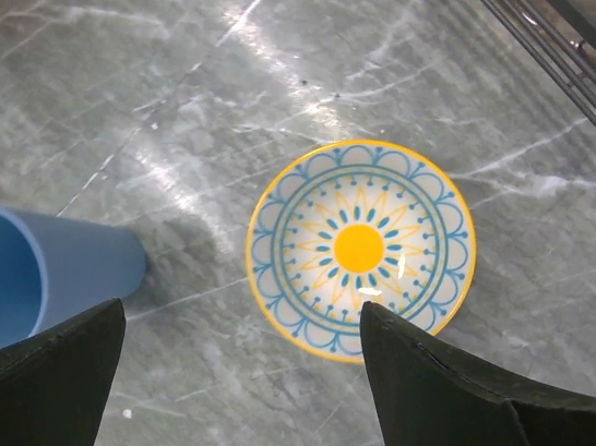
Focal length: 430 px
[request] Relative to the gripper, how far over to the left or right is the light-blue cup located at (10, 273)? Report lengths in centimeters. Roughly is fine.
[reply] Left by 17 cm.
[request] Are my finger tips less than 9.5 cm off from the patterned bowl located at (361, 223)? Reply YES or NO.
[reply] NO.
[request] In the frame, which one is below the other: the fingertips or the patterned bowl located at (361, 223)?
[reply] The fingertips.
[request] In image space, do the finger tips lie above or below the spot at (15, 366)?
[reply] Above.
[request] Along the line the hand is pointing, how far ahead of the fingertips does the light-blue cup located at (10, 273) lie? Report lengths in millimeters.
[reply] 101 mm.
